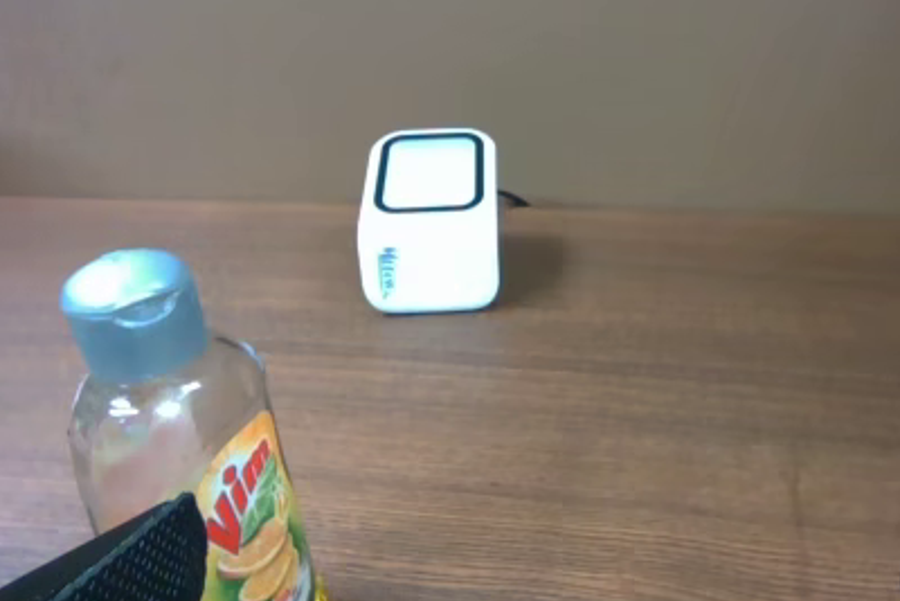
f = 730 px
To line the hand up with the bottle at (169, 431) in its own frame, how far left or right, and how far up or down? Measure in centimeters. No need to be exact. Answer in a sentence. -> To center the bottle at (169, 431) on the tool axis, the gripper moves 10 centimeters to the left and 5 centimeters down.
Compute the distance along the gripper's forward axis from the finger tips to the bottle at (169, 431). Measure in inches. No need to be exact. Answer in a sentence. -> The forward distance from the fingertips along the approach axis to the bottle at (169, 431) is 3 inches.
